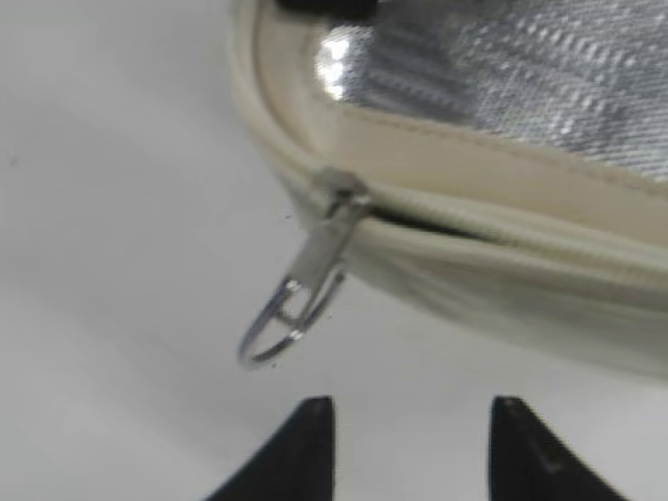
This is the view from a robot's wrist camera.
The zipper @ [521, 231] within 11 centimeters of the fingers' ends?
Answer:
yes
